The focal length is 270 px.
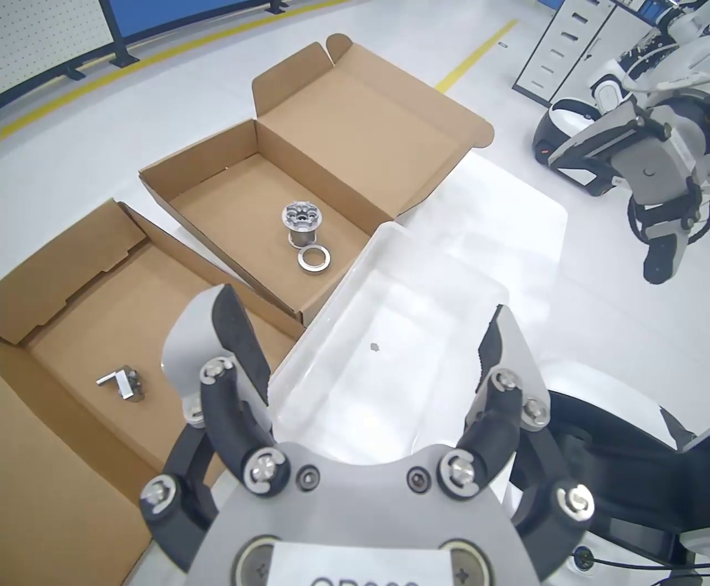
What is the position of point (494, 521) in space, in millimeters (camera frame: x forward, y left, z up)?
(51, -30, -47)

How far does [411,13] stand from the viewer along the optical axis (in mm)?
1977

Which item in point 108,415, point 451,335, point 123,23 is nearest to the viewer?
point 108,415

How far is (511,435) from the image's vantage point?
0.07m

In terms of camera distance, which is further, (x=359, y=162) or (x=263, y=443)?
(x=359, y=162)

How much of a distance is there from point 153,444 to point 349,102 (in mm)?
592

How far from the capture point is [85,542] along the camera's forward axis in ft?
0.64

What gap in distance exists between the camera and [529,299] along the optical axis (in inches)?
18.01

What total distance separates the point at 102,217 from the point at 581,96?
2.47 meters

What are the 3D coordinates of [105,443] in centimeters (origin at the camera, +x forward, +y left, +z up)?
(24.5, 24.1, -14.7)

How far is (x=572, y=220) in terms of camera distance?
4.296ft

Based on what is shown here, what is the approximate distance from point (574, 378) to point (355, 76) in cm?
91.3

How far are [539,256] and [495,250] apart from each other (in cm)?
9.6

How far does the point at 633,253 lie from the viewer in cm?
128.0

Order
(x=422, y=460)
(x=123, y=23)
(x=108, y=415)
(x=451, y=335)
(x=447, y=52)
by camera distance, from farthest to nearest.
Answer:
(x=447, y=52) → (x=123, y=23) → (x=451, y=335) → (x=108, y=415) → (x=422, y=460)

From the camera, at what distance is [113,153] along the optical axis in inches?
37.33

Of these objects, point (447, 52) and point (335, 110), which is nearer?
point (335, 110)

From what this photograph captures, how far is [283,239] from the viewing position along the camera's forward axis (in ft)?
1.40

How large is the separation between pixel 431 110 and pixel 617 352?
126.5cm

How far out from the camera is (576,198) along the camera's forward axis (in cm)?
137.9

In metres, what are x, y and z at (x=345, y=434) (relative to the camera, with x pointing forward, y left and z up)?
(0.328, 0.004, -0.174)

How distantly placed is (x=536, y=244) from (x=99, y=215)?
0.72 metres
